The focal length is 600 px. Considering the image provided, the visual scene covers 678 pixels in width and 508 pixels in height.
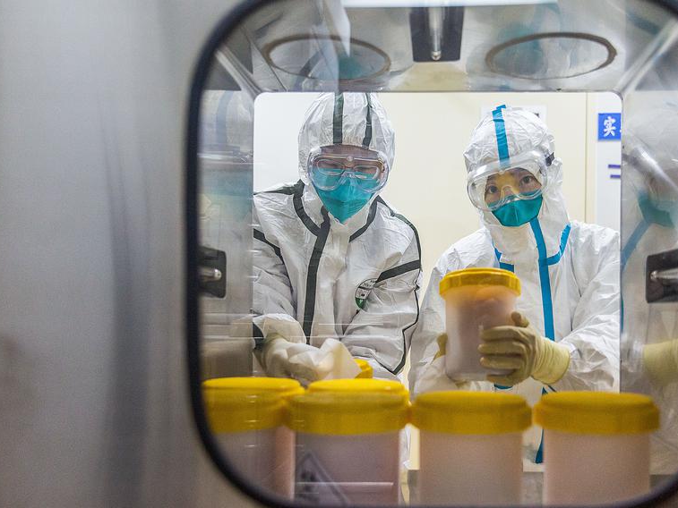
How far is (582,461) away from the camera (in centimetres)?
68

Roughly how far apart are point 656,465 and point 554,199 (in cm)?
100

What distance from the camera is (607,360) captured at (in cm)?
104

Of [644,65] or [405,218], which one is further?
[405,218]

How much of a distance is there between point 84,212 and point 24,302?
125 millimetres

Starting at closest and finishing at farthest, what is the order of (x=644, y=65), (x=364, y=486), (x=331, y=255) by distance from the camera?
(x=364, y=486) → (x=644, y=65) → (x=331, y=255)

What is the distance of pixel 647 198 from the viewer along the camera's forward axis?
0.87 metres

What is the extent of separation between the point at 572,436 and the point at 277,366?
0.44 meters

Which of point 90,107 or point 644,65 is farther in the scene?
point 644,65

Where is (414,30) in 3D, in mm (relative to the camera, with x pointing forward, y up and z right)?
(795, 294, 99)

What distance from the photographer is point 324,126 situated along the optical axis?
136 centimetres

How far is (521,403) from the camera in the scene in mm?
697

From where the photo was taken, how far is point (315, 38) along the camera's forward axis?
2.62 ft

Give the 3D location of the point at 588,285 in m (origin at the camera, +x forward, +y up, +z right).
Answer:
(1.38, -0.07, 0.57)

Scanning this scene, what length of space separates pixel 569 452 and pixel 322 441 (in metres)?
0.28

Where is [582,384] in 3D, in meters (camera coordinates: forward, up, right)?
(1.04, -0.22, 0.42)

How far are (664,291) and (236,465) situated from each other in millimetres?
595

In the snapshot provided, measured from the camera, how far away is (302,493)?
693mm

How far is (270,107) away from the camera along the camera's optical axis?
3.31 ft

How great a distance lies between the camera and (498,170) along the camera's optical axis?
1.47 metres

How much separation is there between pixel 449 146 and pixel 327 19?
0.82 meters

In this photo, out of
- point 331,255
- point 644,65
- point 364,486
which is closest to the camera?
point 364,486

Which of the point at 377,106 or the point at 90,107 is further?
the point at 377,106
